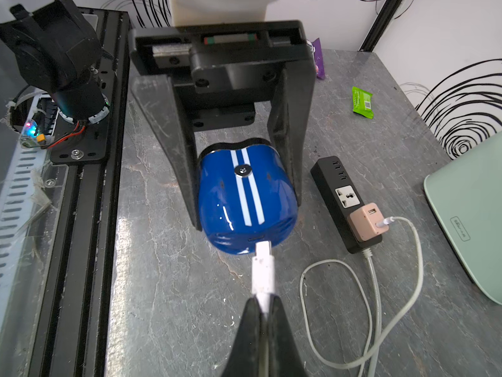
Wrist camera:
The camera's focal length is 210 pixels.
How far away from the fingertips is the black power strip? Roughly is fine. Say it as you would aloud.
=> twenty-nine centimetres
